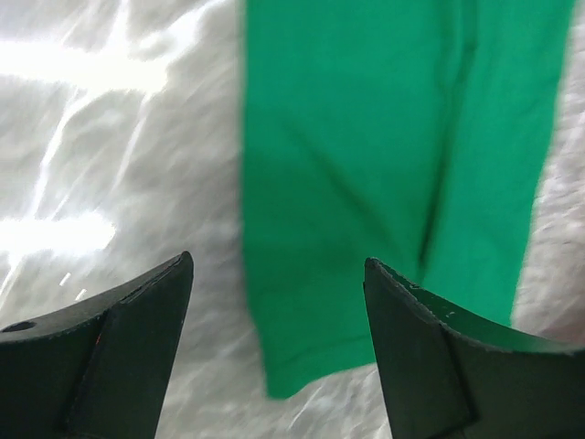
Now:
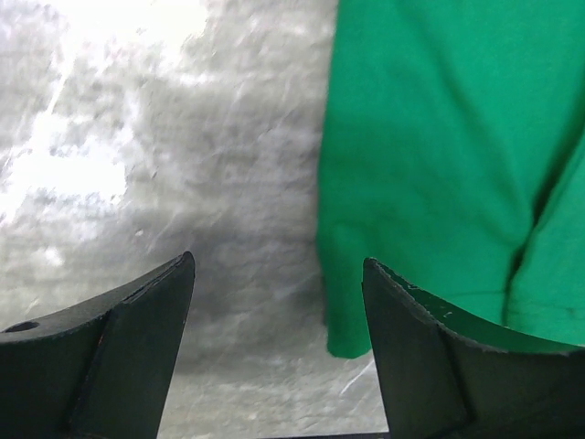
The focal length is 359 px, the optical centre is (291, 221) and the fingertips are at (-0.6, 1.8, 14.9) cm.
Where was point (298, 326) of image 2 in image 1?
[242, 376]
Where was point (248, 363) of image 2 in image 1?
[203, 414]
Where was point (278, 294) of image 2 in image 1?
[221, 352]
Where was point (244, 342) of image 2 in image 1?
[197, 396]
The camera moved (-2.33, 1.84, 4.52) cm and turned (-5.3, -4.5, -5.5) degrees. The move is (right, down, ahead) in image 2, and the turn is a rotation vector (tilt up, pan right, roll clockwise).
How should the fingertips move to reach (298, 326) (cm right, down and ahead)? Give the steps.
Same point in image 1: (242, 376)
Lens distortion: small
With the camera's turn undone = (242, 376) rotated by (5.3, 4.5, 5.5) degrees = (259, 333)
Parallax in x = 259 − 298 = -39 px
Pixels from centre = 259 − 291 = -32 px
Depth = (focal length × move right − pixels from centre × move ahead) / parallax = (359 × (-2.33) − (-32) × 4.52) / (-39) = (-836.47 − (-144.64)) / (-39) = -691.83 / (-39) = 17.7 cm
Right of the camera = (x − centre x) × depth / focal length = (298 − 291) × 17.7 / 359 = 0.3 cm
Down from the camera = (y − centre y) × depth / focal length = (326 − 221) × 17.7 / 359 = 5.2 cm
Offset = (right, down, depth) − fingertips = (0.3, 5.2, 17.7) − (-0.6, 1.8, 14.9) = (0.9, 3.4, 2.8) cm
Between the fingers? no
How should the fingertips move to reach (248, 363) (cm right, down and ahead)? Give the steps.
Same point in image 1: (203, 414)
Lens distortion: small
With the camera's turn undone = (203, 414) rotated by (5.3, 4.5, 5.5) degrees = (220, 363)
Parallax in x = 220 − 248 = -28 px
Pixels from centre = 220 − 291 = -71 px
Depth = (focal length × move right − pixels from centre × move ahead) / parallax = (359 × (-2.33) − (-71) × 4.52) / (-28) = (-836.47 − (-320.92)) / (-28) = -515.55 / (-28) = 18.4 cm
Right of the camera = (x − centre x) × depth / focal length = (248 − 291) × 18.4 / 359 = -2.2 cm
Down from the camera = (y − centre y) × depth / focal length = (363 − 221) × 18.4 / 359 = 7.3 cm
Offset = (right, down, depth) − fingertips = (-2.2, 7.3, 18.4) − (-0.6, 1.8, 14.9) = (-1.6, 5.5, 3.5) cm
Between the fingers? no
